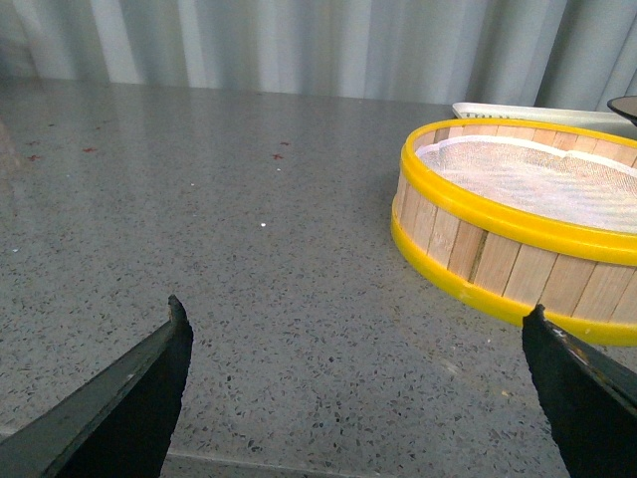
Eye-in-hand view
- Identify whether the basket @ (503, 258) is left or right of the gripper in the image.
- right
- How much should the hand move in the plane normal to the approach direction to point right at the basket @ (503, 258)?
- 9.4 cm to the right; 4.7 cm down
